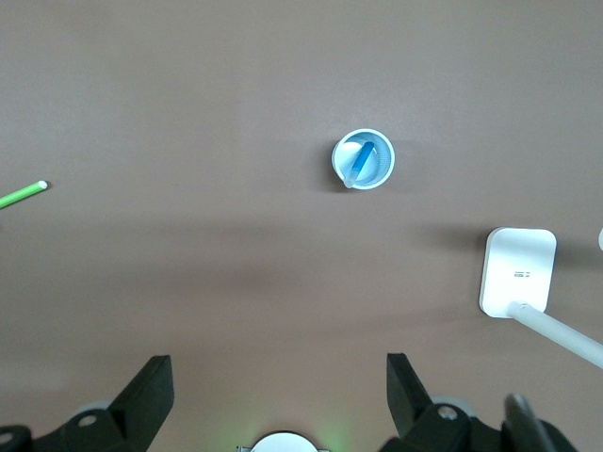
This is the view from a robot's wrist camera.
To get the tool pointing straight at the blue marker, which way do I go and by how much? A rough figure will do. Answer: right 88 mm, up 87 mm
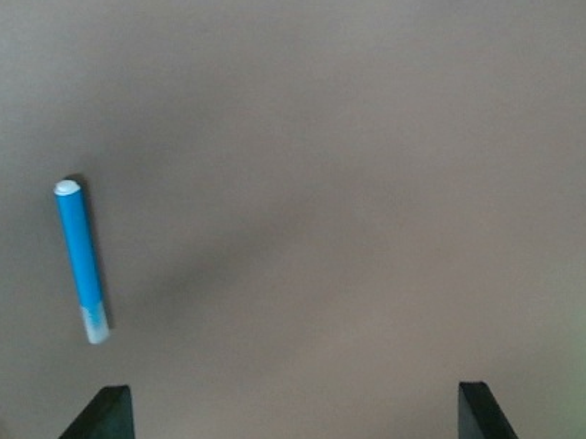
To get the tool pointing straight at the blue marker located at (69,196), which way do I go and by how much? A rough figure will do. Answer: left 159 mm, up 33 mm
